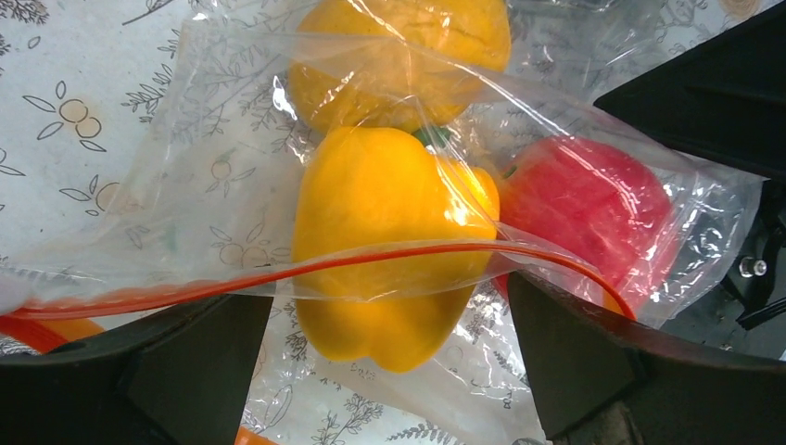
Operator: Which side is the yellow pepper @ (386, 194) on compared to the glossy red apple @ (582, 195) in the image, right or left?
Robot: left
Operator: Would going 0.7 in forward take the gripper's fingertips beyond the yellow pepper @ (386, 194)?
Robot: yep
